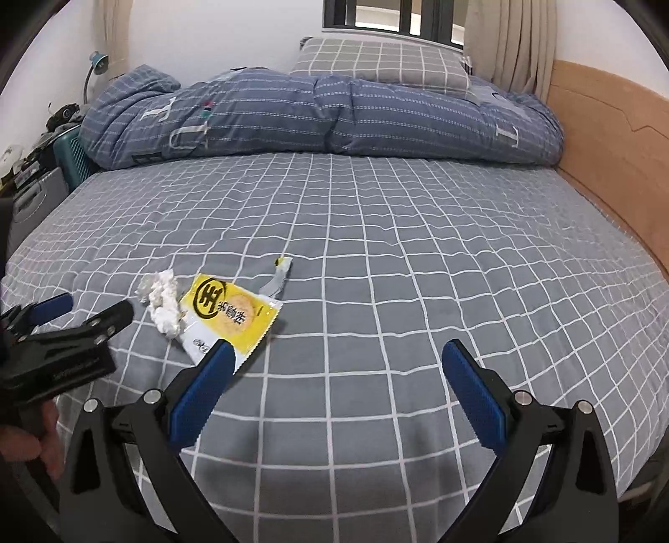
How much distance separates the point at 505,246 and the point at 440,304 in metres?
0.188

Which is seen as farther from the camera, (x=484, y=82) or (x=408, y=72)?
(x=484, y=82)

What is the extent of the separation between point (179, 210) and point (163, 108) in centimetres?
48.9

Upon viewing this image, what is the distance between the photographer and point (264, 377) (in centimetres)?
18.7

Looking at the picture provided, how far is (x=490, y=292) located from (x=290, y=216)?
0.974 ft

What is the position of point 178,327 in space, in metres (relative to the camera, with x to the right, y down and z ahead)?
(-0.140, 0.048, 0.187)

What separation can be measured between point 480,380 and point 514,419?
2.3 cm

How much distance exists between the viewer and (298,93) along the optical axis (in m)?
0.533

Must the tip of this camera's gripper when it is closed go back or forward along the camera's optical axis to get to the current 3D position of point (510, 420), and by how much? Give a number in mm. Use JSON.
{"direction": "back", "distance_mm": 72}

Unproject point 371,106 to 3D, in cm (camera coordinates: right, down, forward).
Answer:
(7.8, -42.5, 55.9)

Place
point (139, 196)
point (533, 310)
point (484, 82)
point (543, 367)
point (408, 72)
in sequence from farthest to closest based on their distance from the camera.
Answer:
point (484, 82) → point (408, 72) → point (139, 196) → point (533, 310) → point (543, 367)

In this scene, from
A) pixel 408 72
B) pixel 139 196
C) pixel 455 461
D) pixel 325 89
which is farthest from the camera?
pixel 408 72

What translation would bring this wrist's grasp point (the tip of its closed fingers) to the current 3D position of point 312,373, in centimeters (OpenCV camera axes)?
(-2.3, 4.4, 6.3)

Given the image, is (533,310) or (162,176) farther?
(162,176)

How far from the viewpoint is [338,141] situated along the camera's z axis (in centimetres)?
61.8

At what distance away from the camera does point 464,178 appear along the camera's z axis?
22.90 inches

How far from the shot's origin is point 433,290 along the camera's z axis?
0.876ft

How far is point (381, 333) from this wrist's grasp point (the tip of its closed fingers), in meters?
0.103

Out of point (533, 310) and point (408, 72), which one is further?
point (408, 72)

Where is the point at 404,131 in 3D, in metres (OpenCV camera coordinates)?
(0.168, -0.370, 0.593)

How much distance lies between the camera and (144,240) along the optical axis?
318mm

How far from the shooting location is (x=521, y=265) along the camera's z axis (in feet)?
0.997

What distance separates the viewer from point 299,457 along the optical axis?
141 mm

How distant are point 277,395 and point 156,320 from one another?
0.431 ft

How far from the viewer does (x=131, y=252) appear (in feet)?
0.967

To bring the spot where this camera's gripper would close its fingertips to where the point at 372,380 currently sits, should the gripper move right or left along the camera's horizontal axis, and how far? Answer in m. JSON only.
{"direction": "right", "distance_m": 0.024}

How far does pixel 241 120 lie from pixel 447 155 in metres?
0.592
